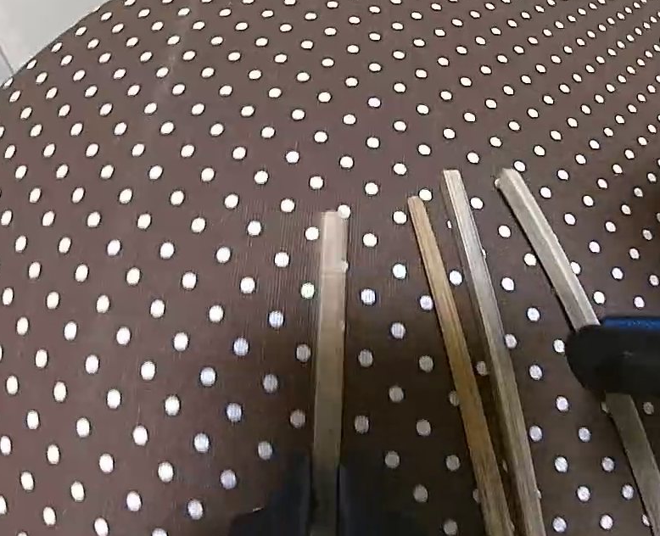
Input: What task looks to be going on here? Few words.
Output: Picking up or arranging thin sticks
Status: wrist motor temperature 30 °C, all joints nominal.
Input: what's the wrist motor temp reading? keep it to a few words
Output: 30 °C
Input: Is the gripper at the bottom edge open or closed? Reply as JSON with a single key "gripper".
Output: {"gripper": "closed"}
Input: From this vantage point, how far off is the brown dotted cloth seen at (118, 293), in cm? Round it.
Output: 14
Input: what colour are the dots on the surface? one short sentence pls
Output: The dots are white.
